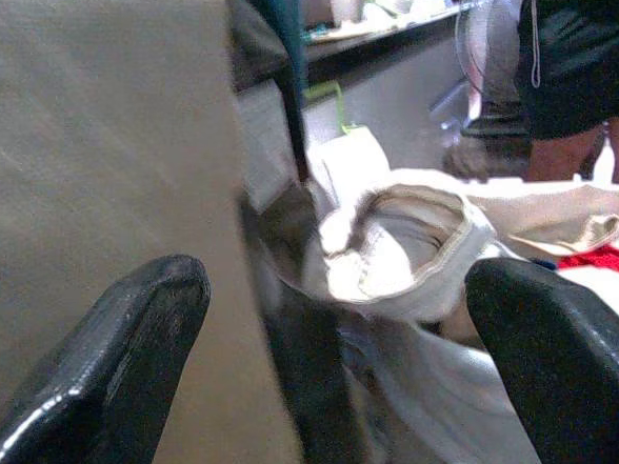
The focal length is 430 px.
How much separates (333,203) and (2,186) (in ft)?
1.805

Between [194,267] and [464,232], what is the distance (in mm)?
253

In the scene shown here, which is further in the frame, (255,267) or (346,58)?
(346,58)

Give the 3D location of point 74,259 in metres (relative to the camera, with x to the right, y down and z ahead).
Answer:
(-0.067, 0.008, 0.121)

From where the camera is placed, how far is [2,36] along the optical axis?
106 millimetres

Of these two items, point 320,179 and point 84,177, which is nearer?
point 84,177

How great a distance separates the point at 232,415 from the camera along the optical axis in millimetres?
195

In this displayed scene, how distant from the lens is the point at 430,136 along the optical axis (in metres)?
1.164

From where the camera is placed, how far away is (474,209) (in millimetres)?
318

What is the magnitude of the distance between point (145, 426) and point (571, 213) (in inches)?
24.06

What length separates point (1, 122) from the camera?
0.105 meters

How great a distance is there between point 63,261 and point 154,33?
8.1 centimetres

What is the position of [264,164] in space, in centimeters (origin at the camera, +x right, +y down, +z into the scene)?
(-2.3, -3.5, 22.5)

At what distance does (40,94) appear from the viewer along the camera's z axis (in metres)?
0.113

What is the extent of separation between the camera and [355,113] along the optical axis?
82.4 cm

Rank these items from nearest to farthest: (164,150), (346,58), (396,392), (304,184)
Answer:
(164,150) → (304,184) → (396,392) → (346,58)

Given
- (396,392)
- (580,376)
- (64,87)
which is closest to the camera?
(580,376)

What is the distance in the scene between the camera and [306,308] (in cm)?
33.2

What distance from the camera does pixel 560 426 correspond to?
0.234 ft

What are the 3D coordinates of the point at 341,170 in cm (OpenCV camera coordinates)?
(5.0, -9.2, 64.8)

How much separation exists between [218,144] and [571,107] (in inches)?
39.17

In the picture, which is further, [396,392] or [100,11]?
[396,392]

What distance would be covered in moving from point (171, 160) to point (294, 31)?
0.485ft
